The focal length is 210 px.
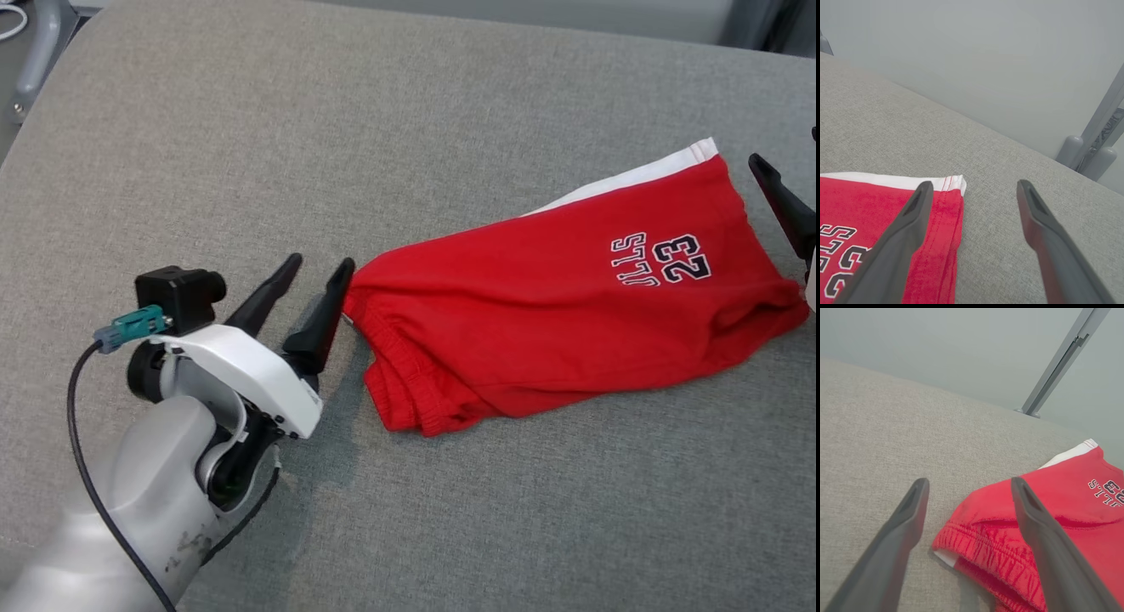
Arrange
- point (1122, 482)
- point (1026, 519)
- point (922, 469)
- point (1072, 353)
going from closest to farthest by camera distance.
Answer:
point (1026, 519) → point (922, 469) → point (1122, 482) → point (1072, 353)

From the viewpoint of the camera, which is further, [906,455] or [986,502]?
[906,455]

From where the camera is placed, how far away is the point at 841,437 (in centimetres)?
18.4

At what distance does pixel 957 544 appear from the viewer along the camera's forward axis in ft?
0.396

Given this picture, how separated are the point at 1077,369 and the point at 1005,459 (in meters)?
0.548

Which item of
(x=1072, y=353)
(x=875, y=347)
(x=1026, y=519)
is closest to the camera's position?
(x=1026, y=519)

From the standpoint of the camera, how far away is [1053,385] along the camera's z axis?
66.0 cm

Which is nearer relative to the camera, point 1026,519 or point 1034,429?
point 1026,519

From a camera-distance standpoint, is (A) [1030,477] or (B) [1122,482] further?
(B) [1122,482]

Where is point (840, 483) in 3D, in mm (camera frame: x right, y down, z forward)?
(-99, 18, 153)

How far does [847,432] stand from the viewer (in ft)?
0.624

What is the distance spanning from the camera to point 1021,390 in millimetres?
649

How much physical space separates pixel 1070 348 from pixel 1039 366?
0.323ft

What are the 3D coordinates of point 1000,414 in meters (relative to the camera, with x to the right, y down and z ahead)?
(0.046, -0.074, 0.338)

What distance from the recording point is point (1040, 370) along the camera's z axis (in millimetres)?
613

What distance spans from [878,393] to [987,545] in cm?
22.4

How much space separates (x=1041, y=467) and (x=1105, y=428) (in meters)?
0.707

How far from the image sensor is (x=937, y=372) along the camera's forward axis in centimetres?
57.3

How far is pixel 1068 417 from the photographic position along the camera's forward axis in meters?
0.754

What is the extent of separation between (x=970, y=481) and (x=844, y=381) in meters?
0.198

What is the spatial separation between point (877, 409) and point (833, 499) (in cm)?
12.1

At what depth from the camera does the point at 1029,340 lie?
55.1cm

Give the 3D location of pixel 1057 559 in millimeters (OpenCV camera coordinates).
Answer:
(26, 30, 61)
